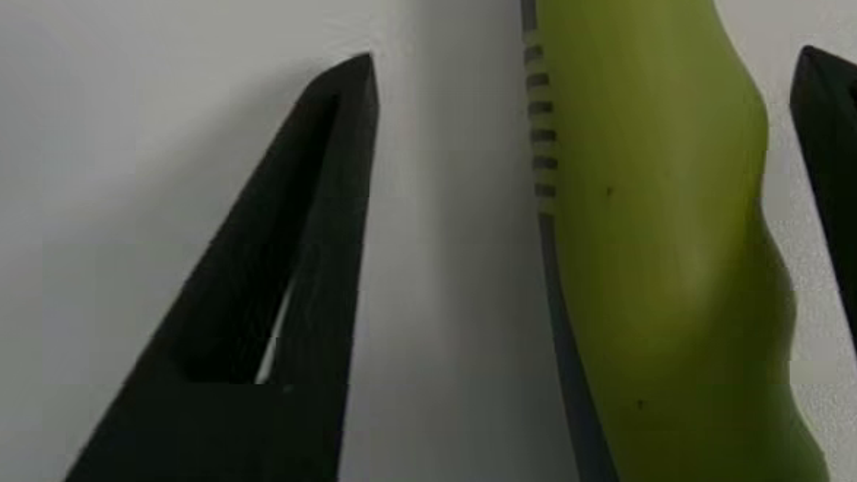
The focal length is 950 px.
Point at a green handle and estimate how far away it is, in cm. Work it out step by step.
Location: (648, 124)
Edges: (560, 283), (774, 247)
Span in pixels = √((774 - 560)² + (283 - 247)²) = 217 px
Physical span ≈ 2.6 cm
Distance = focal length × physical span / span in pixels = 950 × 2.6 / 217 = 11.4 cm
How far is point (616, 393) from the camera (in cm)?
10.8
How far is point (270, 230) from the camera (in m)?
0.10
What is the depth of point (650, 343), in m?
0.11
